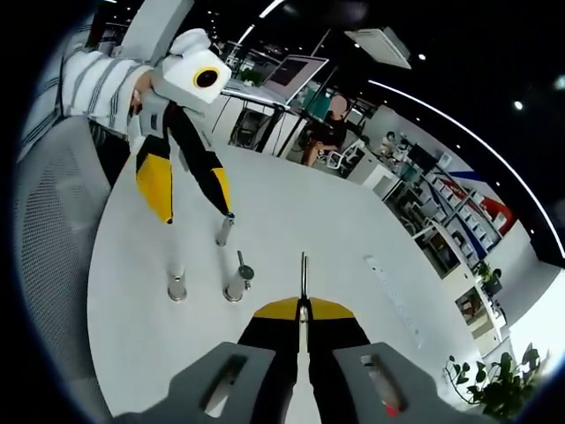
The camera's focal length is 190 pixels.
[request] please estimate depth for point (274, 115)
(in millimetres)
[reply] Approx. 772 mm
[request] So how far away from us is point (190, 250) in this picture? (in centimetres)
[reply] Approx. 24.0 cm
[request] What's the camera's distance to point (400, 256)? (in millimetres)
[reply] Approx. 601 mm
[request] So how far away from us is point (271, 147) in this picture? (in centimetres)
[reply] Approx. 197.4 cm
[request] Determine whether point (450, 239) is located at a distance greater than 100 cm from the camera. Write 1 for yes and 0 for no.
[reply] 1
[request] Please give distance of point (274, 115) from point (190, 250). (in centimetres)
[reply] Approx. 74.2 cm
